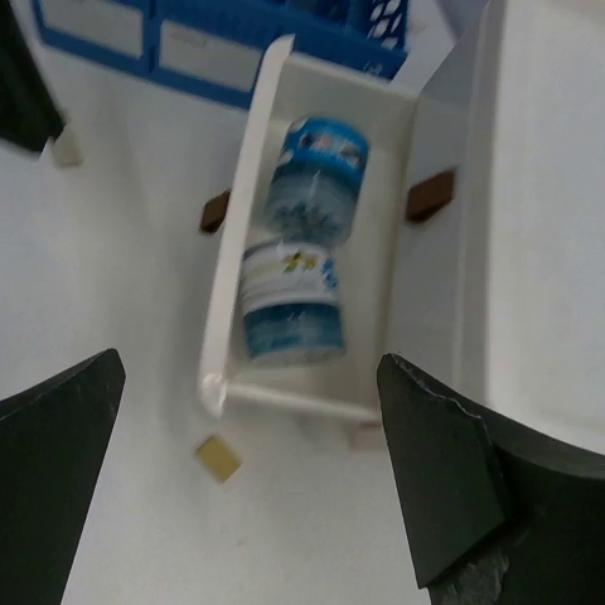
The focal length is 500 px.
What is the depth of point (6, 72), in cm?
22.1
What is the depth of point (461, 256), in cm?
25.7
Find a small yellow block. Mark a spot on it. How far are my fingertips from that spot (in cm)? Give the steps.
Where the fingertips would meet: at (249, 365), depth ≈ 14.9 cm
Small yellow block: at (214, 453), depth ≈ 39.9 cm
Forward = object depth - fingertip depth = 39.9 - 14.9 = 25.0 cm
Right of the fingertips ≈ -3.8 cm
Down from the fingertips ≈ 9.9 cm
Distance = √(forward² + right² + down²) = √(25.0² + (-3.8)² + 9.9²) = 27.2 cm
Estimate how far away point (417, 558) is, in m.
0.112
